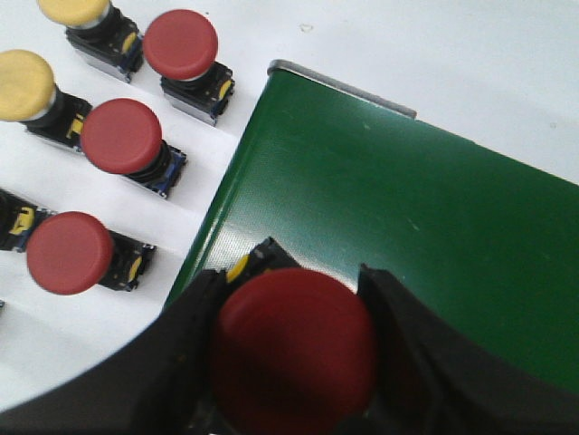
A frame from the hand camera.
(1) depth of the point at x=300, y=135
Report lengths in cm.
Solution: approximately 22.3 centimetres
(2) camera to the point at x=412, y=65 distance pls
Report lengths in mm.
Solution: approximately 307 millimetres
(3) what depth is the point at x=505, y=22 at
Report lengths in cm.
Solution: approximately 31.6 centimetres
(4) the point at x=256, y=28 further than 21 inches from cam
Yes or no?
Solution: no
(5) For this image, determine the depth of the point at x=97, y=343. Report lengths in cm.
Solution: approximately 26.9 centimetres
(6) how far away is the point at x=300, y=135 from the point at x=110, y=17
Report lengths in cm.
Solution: approximately 13.0 centimetres
